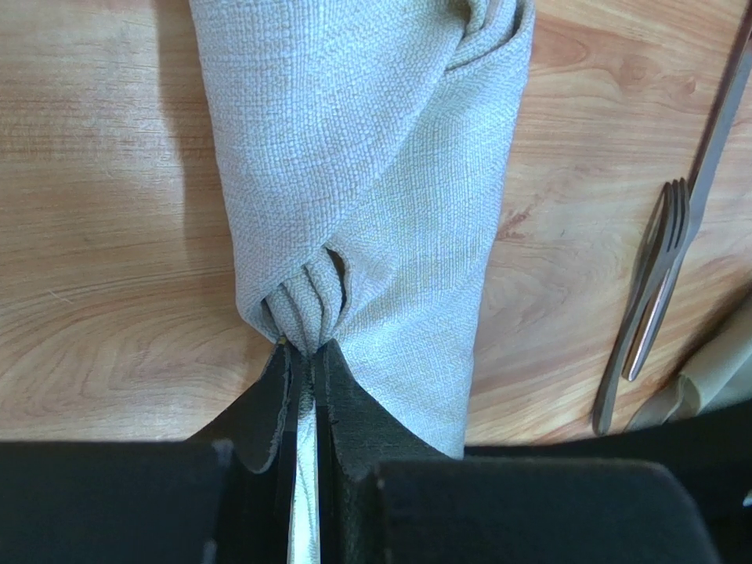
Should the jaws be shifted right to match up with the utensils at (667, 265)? yes
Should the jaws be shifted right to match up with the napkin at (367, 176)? yes
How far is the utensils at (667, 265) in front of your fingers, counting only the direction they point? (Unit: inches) 3.9
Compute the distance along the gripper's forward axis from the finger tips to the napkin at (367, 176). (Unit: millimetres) 16
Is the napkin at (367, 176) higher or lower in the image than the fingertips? higher
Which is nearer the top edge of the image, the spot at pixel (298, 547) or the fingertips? the fingertips
